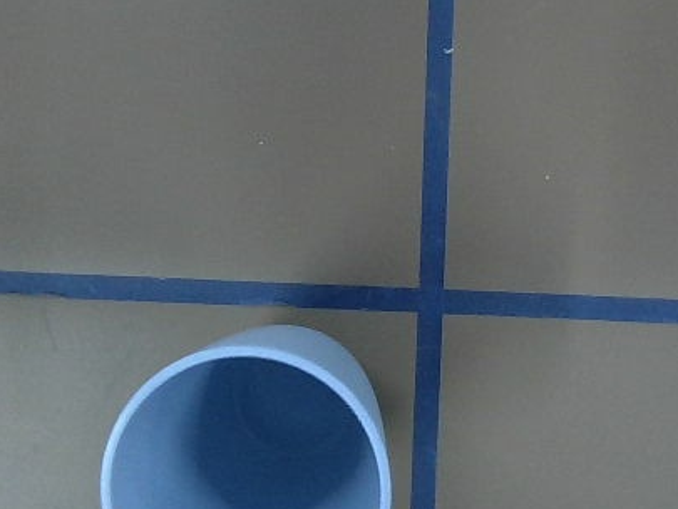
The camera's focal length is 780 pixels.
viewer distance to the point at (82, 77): 30.9 cm
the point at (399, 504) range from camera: 31.0 cm
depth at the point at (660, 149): 29.3 cm
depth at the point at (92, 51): 30.8 cm
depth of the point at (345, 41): 30.0 cm
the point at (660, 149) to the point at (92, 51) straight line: 22.2 cm
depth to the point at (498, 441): 30.5 cm
